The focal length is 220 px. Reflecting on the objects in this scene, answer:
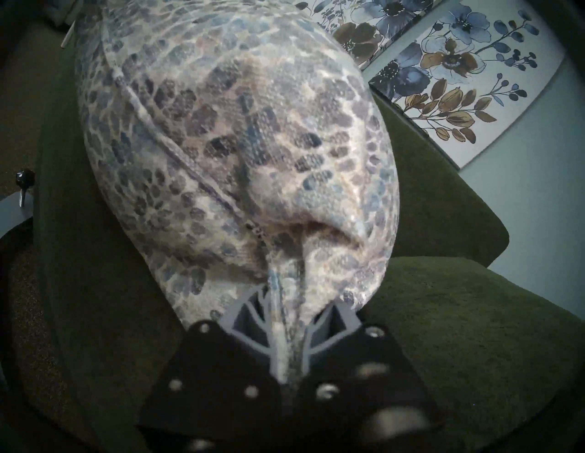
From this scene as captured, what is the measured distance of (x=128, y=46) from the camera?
0.09 m

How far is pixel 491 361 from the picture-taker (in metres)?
0.11

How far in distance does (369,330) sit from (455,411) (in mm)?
87

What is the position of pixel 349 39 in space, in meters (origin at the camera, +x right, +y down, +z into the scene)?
(0.335, -1.016, 1.076)

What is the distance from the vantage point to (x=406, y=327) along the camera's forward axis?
0.18m

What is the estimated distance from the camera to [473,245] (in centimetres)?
53.5

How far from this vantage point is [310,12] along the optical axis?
1196 millimetres

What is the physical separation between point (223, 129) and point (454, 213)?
66.2cm

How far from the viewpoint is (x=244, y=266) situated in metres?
0.11

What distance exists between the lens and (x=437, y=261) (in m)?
0.37

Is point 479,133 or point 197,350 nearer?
point 197,350

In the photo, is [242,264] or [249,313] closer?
[249,313]

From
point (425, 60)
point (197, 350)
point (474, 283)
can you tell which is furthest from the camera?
point (425, 60)

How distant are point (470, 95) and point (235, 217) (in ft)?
3.97

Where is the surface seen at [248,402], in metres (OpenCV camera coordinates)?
(-0.010, 0.044, 0.049)

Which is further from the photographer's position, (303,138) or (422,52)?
(422,52)

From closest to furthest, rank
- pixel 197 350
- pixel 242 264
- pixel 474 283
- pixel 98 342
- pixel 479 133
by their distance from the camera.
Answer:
pixel 197 350
pixel 242 264
pixel 98 342
pixel 474 283
pixel 479 133

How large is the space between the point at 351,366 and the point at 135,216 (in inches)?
5.10

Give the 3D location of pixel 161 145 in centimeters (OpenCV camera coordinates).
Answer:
(-6.1, -3.8, 10.0)

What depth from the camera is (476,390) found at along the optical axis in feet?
0.32

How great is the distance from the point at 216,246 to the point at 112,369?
0.14m

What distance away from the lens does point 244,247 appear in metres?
0.11

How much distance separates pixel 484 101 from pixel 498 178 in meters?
0.34
